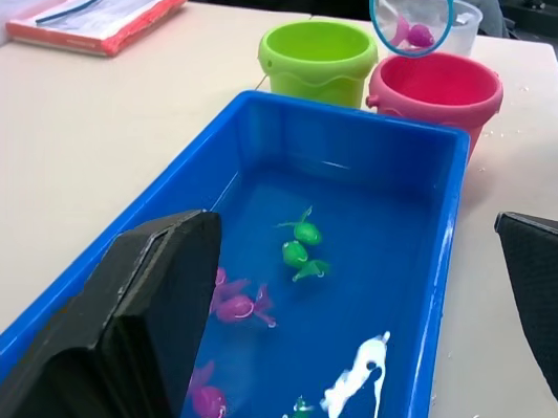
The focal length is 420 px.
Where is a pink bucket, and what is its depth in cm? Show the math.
Location: (438, 88)
Opposite edges: (378, 66), (492, 115)
Size in the image = sqrt((492 - 378)^2 + (115 - 66)^2) = 124 px
True size ≈ 10.7 cm
Depth = focal length * true size / size in the image = 420 * 10.7 / 124 = 36.2 cm
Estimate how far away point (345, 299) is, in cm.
28.0
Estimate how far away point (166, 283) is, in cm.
6.5
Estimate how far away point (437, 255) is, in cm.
23.3
